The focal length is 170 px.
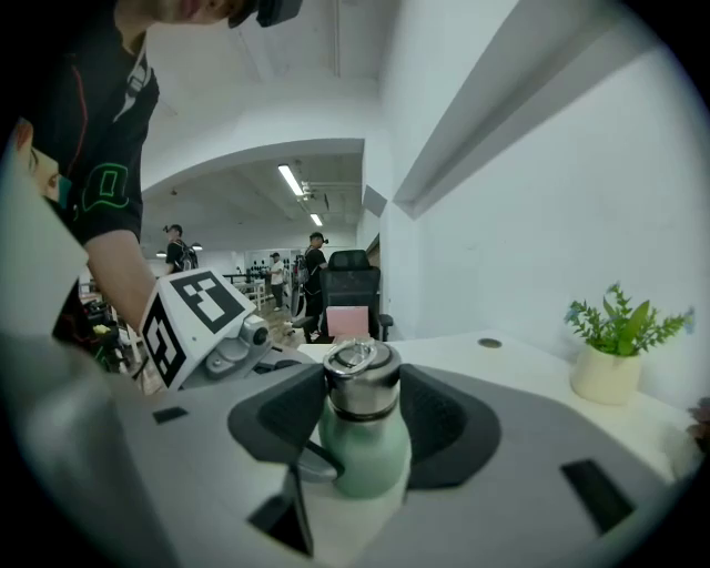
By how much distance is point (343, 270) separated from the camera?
1.41m

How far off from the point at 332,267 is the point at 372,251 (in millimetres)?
1851

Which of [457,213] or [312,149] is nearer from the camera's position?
[457,213]

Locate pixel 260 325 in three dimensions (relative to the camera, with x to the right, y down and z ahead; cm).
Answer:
(-9.3, 3.9, 13.9)

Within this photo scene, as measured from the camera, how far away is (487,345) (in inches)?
14.45

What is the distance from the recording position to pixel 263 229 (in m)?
4.62

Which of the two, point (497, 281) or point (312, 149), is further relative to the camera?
point (312, 149)

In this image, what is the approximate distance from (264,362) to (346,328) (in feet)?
3.88

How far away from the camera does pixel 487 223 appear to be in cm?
48.5

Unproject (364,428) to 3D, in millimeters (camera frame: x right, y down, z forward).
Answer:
(3, 103, 97)

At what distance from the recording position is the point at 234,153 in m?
1.16

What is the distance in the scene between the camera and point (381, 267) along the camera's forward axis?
1.43 meters

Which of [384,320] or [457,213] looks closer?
[457,213]

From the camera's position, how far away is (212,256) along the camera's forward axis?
4.50 meters

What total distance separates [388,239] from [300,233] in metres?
4.28

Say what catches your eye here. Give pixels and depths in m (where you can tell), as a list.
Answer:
- small potted plant [616,355]
- steel lid [361,383]: 0.095 m

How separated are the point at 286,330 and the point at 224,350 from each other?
325.6 cm

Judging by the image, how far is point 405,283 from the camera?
1.17 meters
